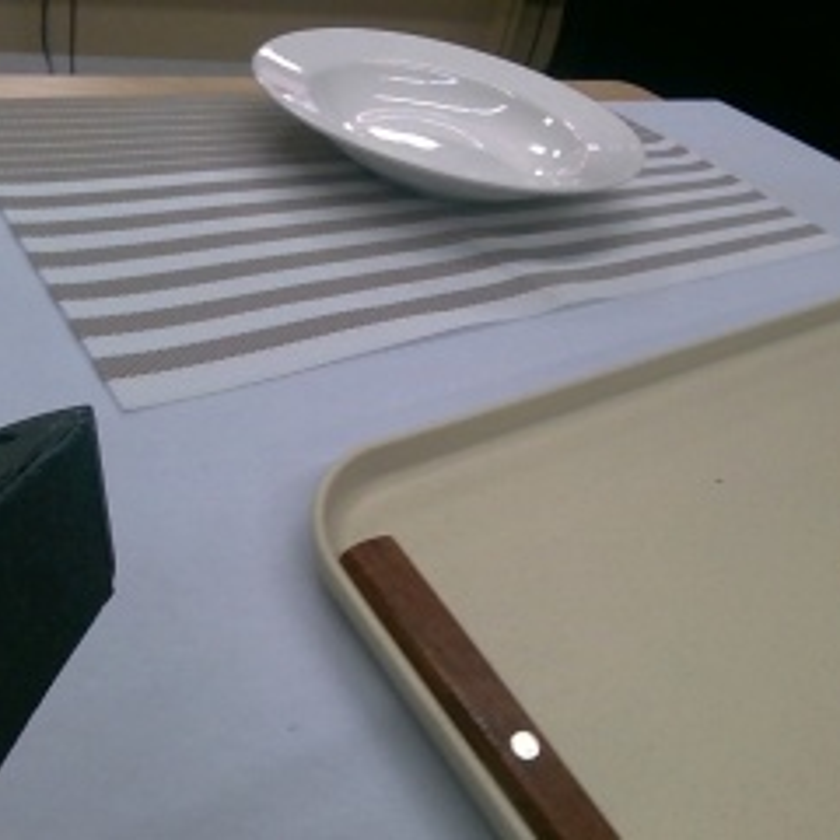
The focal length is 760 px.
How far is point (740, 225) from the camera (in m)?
0.457
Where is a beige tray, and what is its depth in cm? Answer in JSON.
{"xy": [621, 516], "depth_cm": 23.3}
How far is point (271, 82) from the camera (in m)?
0.372
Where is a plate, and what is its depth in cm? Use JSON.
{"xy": [446, 117], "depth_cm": 46.1}
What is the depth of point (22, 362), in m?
0.233
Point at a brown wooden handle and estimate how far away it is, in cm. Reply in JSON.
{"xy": [519, 757], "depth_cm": 15.5}
